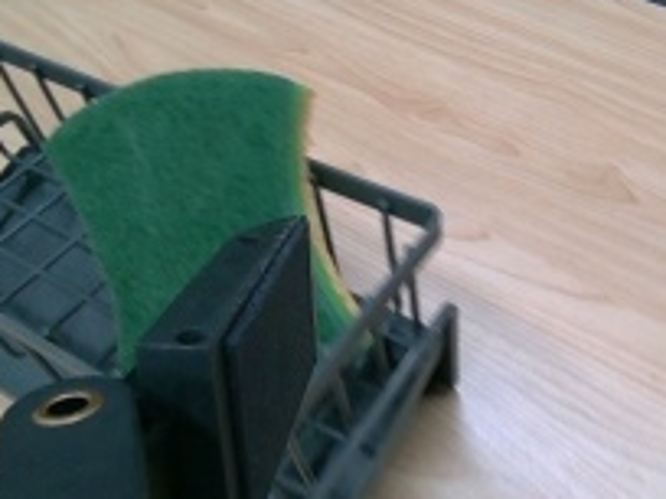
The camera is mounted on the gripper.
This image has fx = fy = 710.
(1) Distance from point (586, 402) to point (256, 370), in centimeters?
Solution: 22.1
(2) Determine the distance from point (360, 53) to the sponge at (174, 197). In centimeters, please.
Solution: 26.4
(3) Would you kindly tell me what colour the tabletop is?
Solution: The tabletop is a light beige wood colour.
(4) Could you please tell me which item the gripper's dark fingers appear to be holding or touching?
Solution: The gripper's fingers appear to be at the green and yellow sponge.
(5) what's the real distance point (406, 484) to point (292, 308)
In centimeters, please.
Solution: 18.7
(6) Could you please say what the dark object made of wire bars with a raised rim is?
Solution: It is a wire basket or rack.
